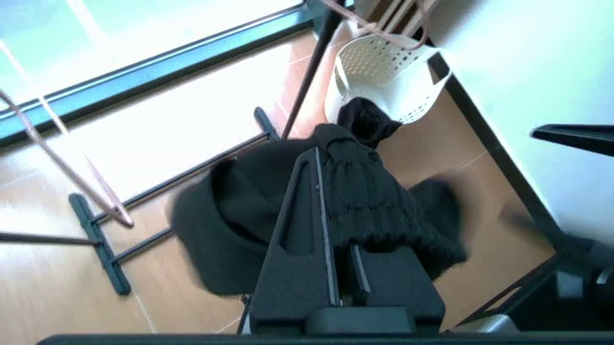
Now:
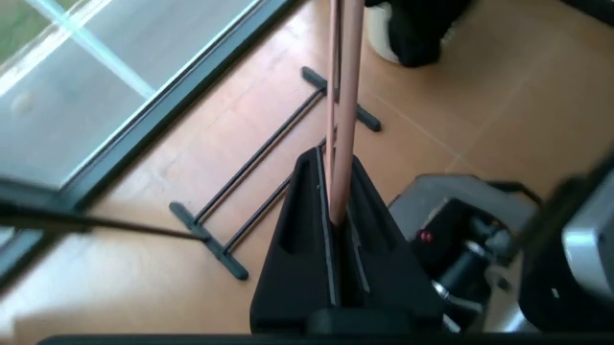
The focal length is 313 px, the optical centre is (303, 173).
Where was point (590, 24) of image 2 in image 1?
[491, 163]
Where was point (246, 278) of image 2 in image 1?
[127, 293]
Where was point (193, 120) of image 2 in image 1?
[129, 114]
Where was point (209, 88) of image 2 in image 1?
[158, 88]
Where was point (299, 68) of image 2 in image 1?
[254, 106]
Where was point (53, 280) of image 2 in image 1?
out of view
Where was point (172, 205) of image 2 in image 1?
[73, 196]
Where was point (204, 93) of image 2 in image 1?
[152, 91]
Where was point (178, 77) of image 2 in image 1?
[130, 65]
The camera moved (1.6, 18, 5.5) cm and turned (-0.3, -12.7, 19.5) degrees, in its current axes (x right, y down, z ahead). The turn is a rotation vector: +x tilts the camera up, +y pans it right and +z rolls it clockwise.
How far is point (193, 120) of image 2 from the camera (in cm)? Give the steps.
In image 1: (129, 114)
Lens distortion: small
Without the rotation = (129, 114) rotated by (0.3, 12.7, -19.5) degrees = (201, 163)
Parallax in y = 163 - 120 = 43 px
Pixels from centre = 163 - 173 = -10 px
Depth = (focal length * move down - pixels from centre * move ahead) / parallax = (313 * 18 - (-10) * 5.5) / 43 = (5634 - (-55)) / 43 = 5689 / 43 = 132.3 cm
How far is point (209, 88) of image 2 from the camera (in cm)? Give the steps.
In image 1: (158, 88)
Lens distortion: small
Without the rotation = (158, 88) rotated by (0.3, 12.7, -19.5) degrees = (216, 131)
Parallax in y = 131 - 88 = 43 px
Pixels from centre = 131 - 173 = -42 px
Depth = (focal length * move down - pixels from centre * move ahead) / parallax = (313 * 18 - (-42) * 5.5) / 43 = (5634 - (-231)) / 43 = 5865 / 43 = 136.4 cm
